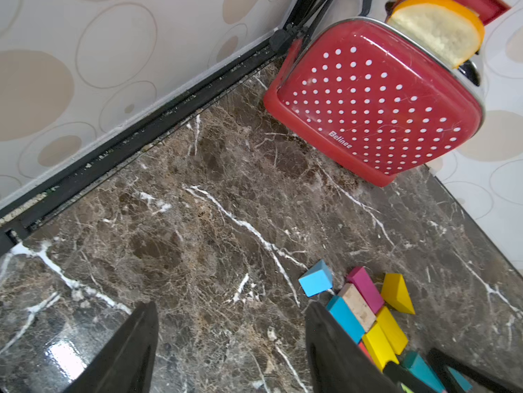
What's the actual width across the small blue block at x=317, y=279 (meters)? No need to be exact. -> Approx. 0.05 m
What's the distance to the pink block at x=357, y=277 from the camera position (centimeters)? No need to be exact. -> Approx. 37 cm
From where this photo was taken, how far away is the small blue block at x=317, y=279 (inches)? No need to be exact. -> Approx. 14 in
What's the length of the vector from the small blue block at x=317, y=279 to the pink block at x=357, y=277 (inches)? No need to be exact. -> Approx. 3 in
